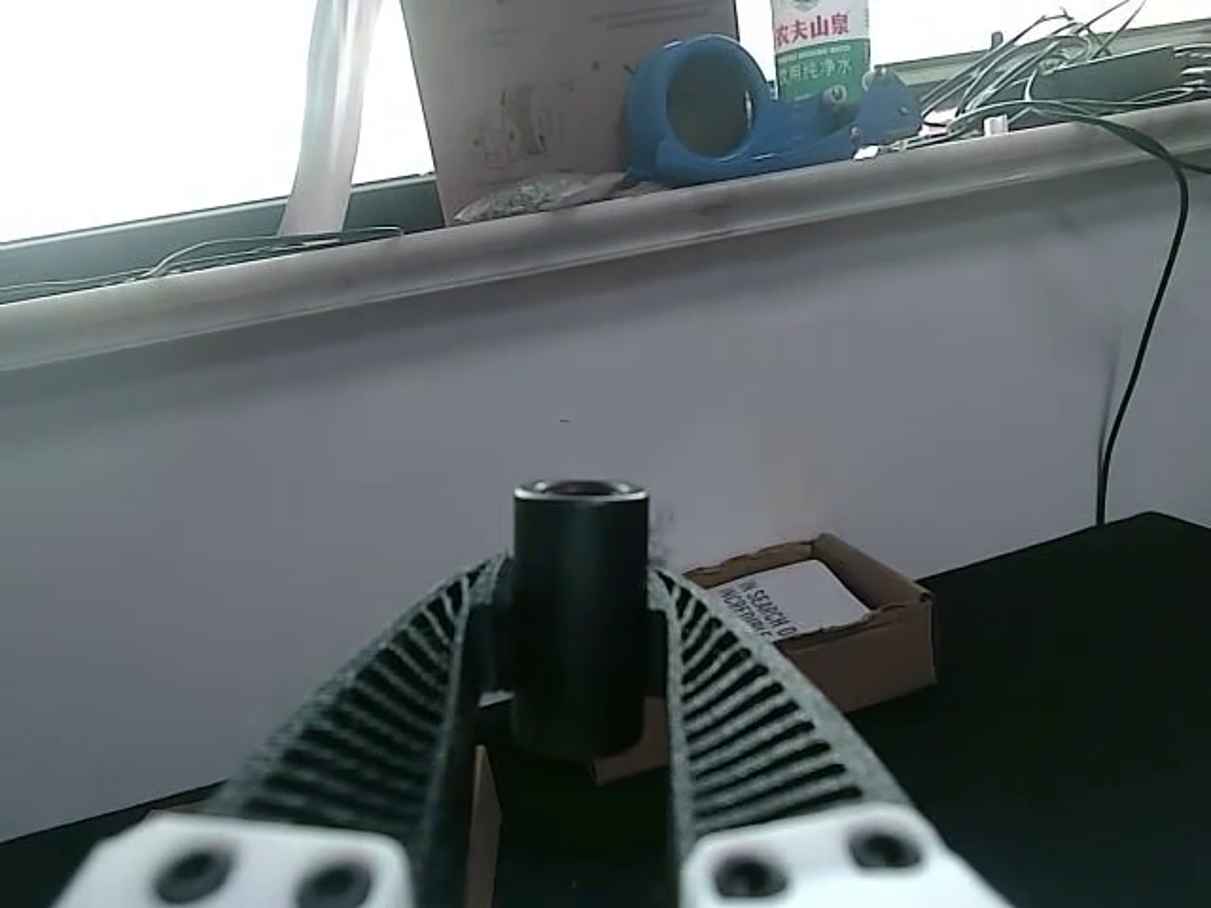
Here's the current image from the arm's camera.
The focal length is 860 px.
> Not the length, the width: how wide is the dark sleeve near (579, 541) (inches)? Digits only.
0.9
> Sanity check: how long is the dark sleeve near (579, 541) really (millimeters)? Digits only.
41
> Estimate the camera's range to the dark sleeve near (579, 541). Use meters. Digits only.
0.122
